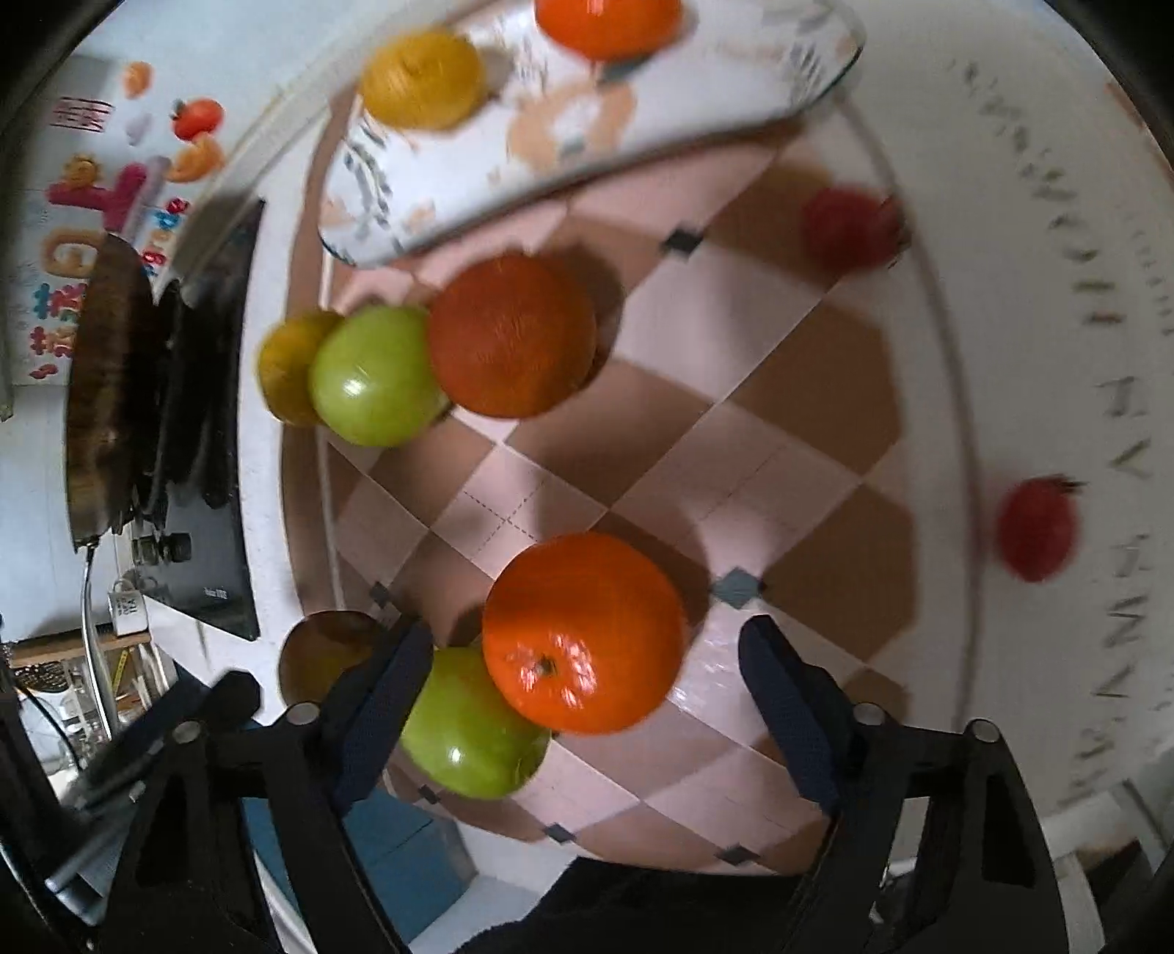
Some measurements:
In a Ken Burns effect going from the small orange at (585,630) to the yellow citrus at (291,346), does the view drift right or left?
Left
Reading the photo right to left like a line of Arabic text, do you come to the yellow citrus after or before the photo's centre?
After
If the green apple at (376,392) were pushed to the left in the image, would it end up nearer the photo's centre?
No
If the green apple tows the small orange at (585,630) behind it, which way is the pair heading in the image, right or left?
Left
